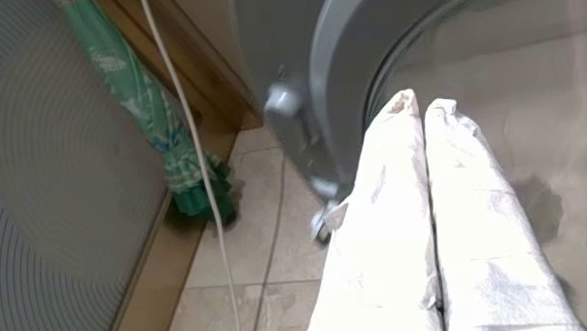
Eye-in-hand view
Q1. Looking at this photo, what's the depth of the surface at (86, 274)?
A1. About 1.28 m.

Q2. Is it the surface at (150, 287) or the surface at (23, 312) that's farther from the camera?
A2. The surface at (150, 287).

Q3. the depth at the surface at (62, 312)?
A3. About 1.22 m.

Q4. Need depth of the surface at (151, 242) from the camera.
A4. About 1.40 m.

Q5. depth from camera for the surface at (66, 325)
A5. About 1.22 m.

